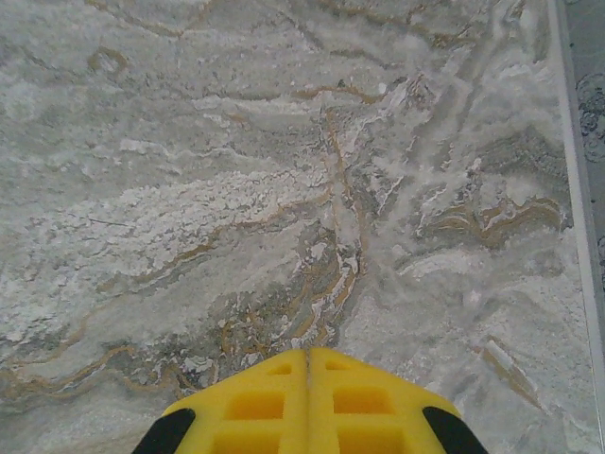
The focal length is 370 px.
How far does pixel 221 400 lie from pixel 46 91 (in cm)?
14.8

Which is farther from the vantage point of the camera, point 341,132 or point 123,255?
point 341,132

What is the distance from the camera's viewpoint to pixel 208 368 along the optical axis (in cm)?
15.9

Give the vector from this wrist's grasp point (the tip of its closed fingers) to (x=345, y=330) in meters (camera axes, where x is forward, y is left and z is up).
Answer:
(0.080, -0.019, -0.013)

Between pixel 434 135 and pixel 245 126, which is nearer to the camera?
pixel 245 126

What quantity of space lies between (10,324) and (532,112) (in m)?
0.269

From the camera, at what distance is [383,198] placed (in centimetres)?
18.0

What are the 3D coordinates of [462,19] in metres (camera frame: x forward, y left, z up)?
(0.195, -0.085, 0.111)

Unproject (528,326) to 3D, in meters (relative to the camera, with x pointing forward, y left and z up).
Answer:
(0.198, -0.122, -0.054)

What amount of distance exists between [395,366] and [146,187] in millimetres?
141

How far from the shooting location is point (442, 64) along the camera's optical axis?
191 millimetres

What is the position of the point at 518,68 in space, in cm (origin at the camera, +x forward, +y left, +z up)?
(20.2, -11.9, 8.8)

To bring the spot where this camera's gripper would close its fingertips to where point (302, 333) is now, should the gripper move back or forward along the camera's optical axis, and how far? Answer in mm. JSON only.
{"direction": "forward", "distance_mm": 76}

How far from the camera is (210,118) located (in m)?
0.162

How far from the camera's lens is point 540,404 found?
0.198m

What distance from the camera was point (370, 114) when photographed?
18.0 cm

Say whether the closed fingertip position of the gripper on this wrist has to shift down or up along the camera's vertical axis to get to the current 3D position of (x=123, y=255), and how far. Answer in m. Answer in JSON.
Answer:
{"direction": "up", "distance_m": 0.024}

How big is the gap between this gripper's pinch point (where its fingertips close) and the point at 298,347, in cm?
7.7

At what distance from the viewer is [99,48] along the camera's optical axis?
153mm

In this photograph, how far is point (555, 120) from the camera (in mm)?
207

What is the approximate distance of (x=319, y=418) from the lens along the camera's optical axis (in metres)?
0.061

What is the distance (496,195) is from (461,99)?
0.177 ft

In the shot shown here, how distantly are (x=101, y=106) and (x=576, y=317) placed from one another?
263 mm

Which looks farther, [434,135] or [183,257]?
[434,135]

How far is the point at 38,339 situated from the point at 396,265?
157 mm
